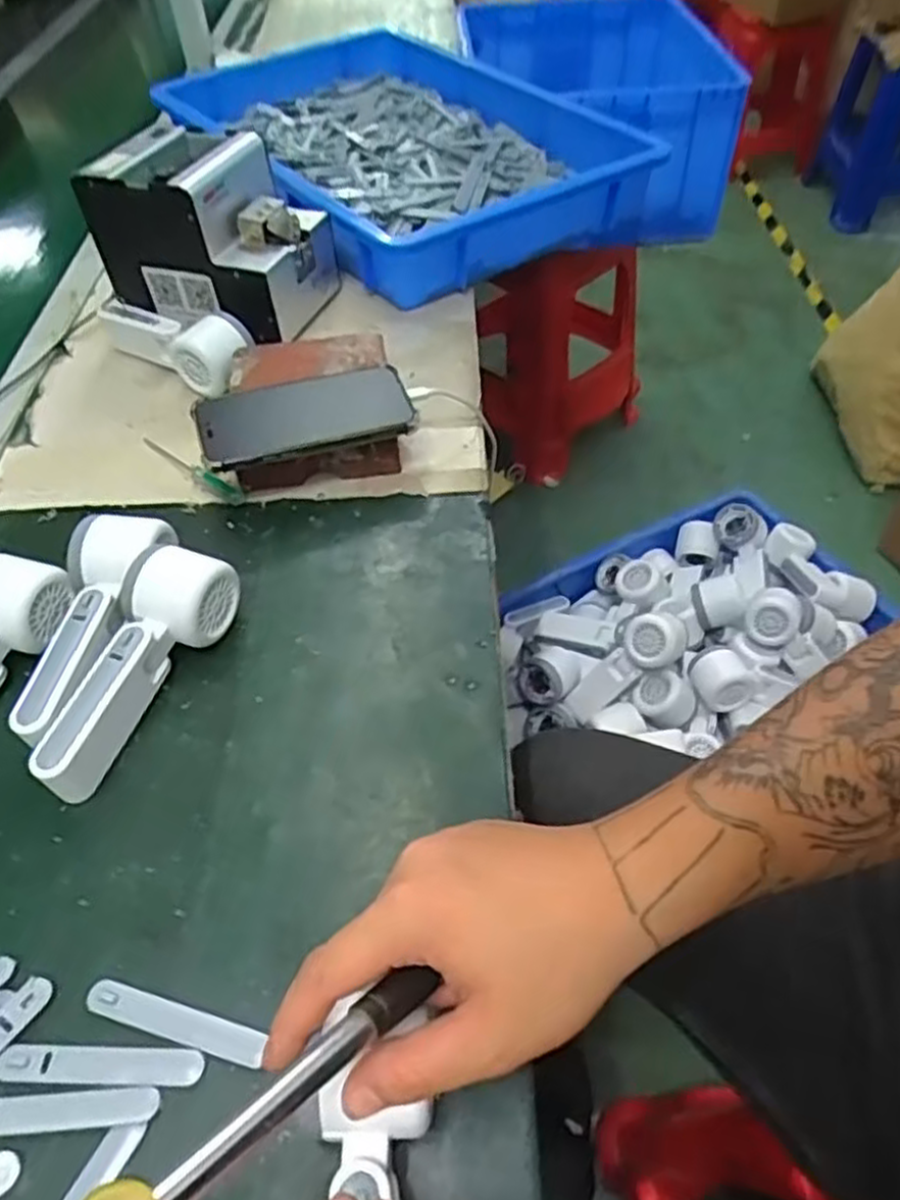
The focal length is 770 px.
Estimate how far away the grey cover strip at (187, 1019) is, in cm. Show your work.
Edges: (88, 993), (263, 1054)
Actual size ≈ 8.8 cm
Size in the image = √((263 - 88)² + (1054 - 993)²) = 185 px
Depth = focal length · actual size / size in the image = 770 · 8.8 / 185 = 36.6 cm
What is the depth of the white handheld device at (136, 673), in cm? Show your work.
Edges: (214, 558), (32, 778)
Actual size ≈ 17.4 cm
Size in the image = √((214 - 32)² + (778 - 558)²) = 286 px
Depth = focal length · actual size / size in the image = 770 · 17.4 / 286 = 46.8 cm
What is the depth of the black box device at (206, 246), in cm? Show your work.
Edges: (87, 229), (332, 231)
Actual size ≈ 22.8 cm
Size in the image = √((332 - 87)² + (231 - 229)²) = 245 px
Depth = focal length · actual size / size in the image = 770 · 22.8 / 245 = 71.7 cm
